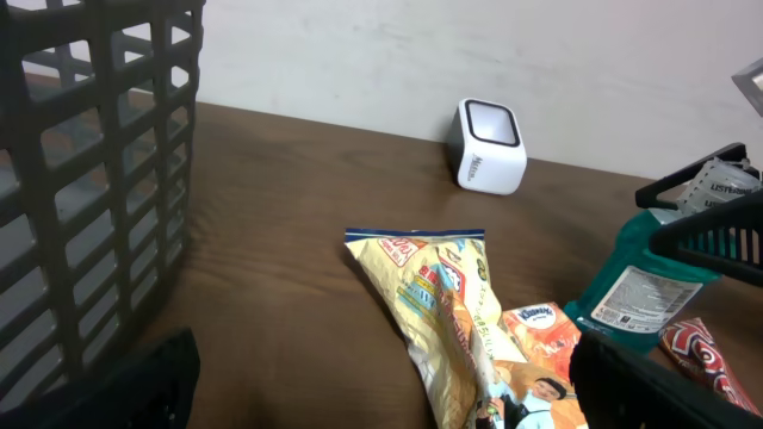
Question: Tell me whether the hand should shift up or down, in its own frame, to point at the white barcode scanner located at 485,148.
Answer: down

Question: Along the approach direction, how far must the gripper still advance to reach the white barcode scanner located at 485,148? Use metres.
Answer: roughly 0.410 metres

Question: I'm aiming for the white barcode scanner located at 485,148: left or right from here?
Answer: right

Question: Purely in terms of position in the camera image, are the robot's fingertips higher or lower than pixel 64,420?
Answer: higher

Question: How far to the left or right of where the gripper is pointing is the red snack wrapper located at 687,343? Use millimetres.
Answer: right 257 millimetres

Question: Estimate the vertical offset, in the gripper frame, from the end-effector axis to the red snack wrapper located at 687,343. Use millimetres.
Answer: down 168 millimetres

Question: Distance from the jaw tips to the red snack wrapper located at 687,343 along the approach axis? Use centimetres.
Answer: roughly 17.3 centimetres

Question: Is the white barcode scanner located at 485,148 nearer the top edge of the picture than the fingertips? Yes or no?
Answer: yes

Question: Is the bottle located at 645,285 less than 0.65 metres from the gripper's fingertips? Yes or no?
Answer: yes

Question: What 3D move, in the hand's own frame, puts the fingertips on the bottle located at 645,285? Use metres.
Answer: right 0.195 metres, then down 0.100 metres, then forward 0.163 metres

